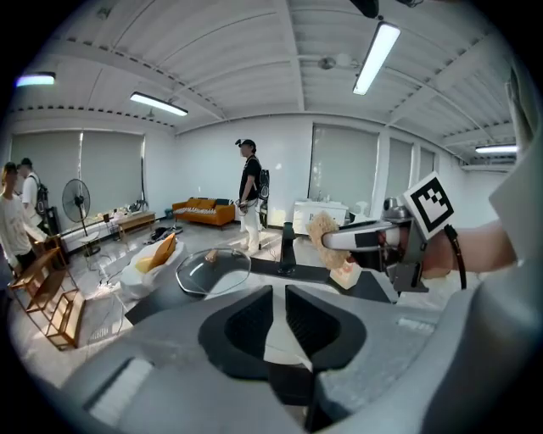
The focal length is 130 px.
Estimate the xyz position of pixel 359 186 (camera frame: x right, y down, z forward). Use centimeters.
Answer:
(186.1, -75.7, 247.7)

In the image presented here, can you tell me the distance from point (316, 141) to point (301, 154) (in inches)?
17.89

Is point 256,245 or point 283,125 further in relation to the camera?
point 283,125

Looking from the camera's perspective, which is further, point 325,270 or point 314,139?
point 314,139

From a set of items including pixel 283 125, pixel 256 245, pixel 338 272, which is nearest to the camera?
pixel 338 272

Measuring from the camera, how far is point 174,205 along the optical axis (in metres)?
2.789

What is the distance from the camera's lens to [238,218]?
3117mm

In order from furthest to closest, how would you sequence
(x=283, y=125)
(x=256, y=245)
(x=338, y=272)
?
(x=283, y=125) → (x=256, y=245) → (x=338, y=272)

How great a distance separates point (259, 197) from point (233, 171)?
1.685m

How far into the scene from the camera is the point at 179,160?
10.087ft

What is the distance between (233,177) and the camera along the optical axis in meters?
2.909

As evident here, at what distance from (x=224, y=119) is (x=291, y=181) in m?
2.149

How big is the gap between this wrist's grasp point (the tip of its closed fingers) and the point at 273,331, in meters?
0.326

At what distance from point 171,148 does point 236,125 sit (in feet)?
6.839

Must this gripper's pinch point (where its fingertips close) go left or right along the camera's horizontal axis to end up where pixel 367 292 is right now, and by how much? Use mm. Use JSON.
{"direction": "right", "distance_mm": 341}

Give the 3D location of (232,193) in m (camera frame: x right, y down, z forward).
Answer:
(-1.052, -0.655, 3.025)

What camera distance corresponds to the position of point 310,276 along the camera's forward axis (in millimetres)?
487

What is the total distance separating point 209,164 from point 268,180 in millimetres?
2238

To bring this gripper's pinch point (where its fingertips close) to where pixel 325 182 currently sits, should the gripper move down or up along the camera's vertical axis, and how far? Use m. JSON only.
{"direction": "up", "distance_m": 0.873}

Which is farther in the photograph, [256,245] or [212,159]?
[212,159]

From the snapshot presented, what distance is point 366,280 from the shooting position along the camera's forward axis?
1.442ft

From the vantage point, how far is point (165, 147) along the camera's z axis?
2631 millimetres

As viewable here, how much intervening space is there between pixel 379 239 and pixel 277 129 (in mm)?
3065

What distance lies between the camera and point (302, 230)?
2.449 meters

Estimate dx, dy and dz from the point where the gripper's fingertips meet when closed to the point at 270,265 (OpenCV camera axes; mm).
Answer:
(-28, 150, 440)

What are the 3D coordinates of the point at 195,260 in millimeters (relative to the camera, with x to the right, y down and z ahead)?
(-354, 181, 506)

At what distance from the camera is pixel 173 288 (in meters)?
0.342
